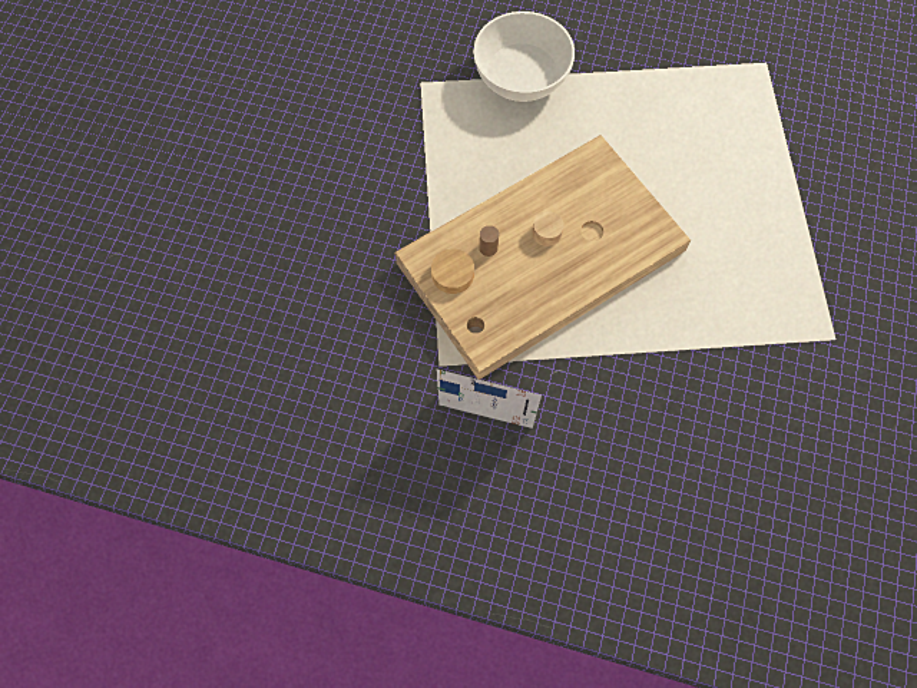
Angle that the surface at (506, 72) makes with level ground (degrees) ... 0
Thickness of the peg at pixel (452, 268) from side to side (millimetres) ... 31
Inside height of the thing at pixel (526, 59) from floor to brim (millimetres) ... 24
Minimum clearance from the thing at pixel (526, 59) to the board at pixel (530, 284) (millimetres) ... 51
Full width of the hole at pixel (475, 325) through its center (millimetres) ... 13
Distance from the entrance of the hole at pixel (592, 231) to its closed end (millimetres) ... 4
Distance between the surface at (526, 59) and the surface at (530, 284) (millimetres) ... 213
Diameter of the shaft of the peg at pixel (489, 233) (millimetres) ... 14
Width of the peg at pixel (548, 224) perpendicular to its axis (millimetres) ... 22
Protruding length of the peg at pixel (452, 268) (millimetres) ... 10
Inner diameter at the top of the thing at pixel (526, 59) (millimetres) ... 77
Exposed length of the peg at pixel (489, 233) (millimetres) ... 21
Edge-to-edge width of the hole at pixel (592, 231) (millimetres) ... 17
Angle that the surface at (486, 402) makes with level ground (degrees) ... 90
